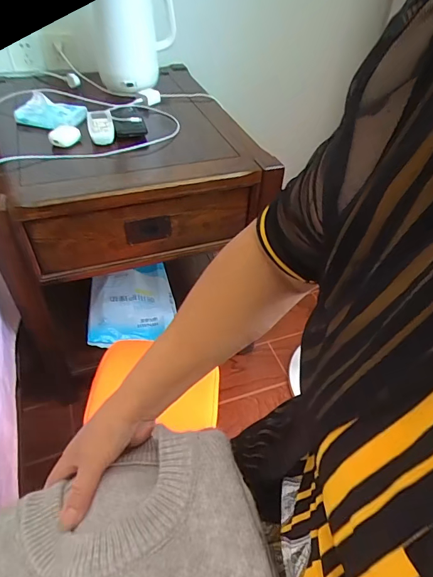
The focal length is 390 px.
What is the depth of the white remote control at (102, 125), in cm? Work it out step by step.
Edges: (101, 110), (101, 146)
Real span across the line of sight ≈ 7.7 cm
Span in the image = 146 - 110 = 36 px
Depth = focal length * real span / span in the image = 390 * 7.7 / 36 = 83.4 cm
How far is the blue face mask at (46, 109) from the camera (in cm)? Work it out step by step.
Edges: (19, 106), (85, 120)
Real span across the line of sight ≈ 14.9 cm
Span in the image = sqrt((85 - 19)^2 + (120 - 106)^2) = 67 px
Depth = focal length * real span / span in the image = 390 * 14.9 / 67 = 86.7 cm
